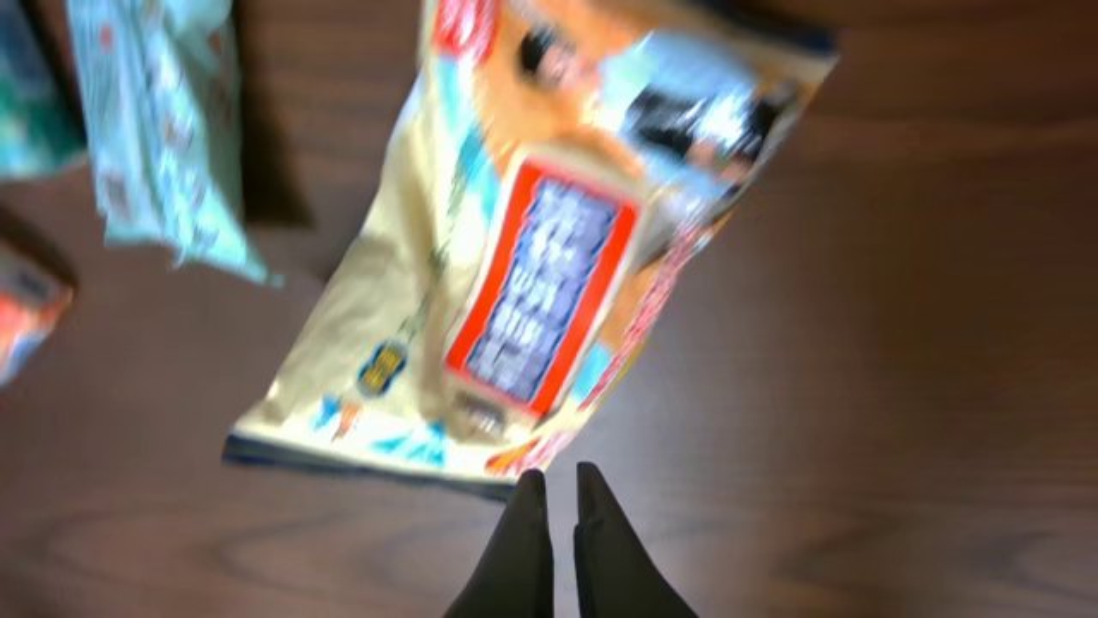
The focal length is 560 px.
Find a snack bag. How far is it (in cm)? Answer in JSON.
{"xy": [155, 45], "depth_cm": 17.1}
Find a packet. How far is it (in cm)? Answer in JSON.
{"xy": [40, 134], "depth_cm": 20.0}
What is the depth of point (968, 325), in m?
0.23
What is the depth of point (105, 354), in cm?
26.9
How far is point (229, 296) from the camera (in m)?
0.25
